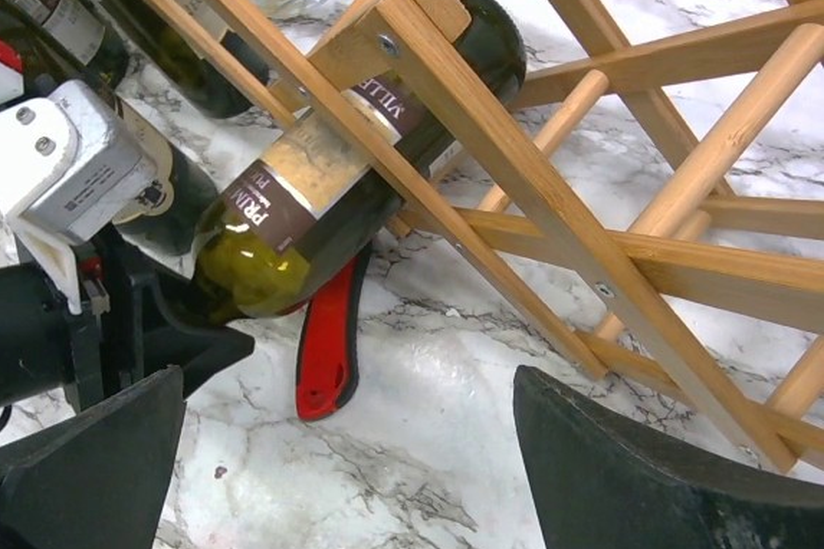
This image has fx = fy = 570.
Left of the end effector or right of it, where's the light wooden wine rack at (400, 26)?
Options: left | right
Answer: right
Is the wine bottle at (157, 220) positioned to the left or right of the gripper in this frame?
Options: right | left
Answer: left
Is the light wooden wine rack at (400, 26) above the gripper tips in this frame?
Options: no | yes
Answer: yes
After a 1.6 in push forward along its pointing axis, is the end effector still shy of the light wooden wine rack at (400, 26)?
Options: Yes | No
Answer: Yes
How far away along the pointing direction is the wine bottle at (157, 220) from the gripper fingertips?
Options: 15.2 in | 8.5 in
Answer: 8.5 in
